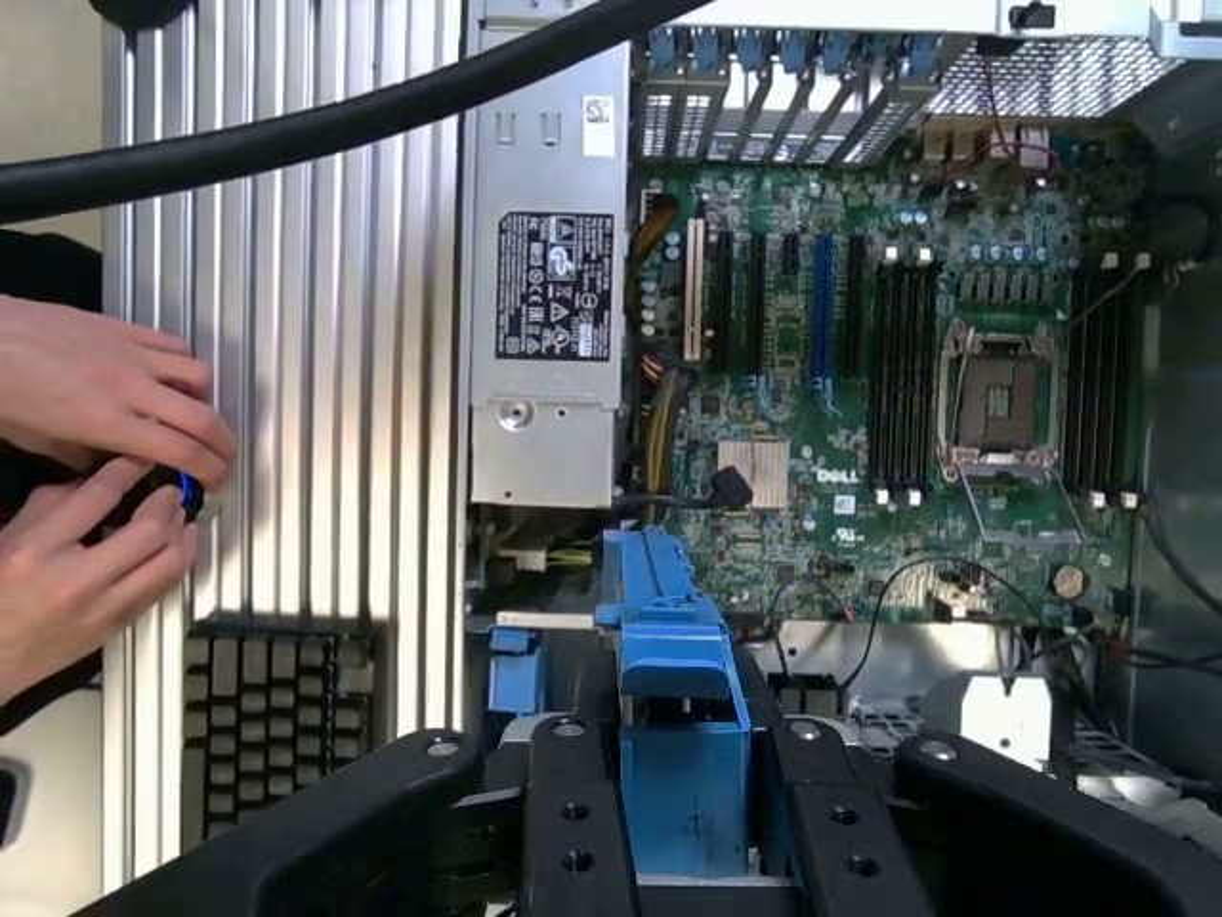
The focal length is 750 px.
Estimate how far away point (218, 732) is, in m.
0.48
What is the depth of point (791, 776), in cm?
9.5
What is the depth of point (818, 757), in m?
0.10
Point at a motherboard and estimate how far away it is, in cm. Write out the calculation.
Position in the image: (898, 383)
Edge pixels: (896, 155), (896, 619)
Apparent size = 619 − 155 = 464 px
True size ≈ 29.6 cm
Distance = focal length × true size / apparent size = 750 × 29.6 / 464 = 47.8 cm
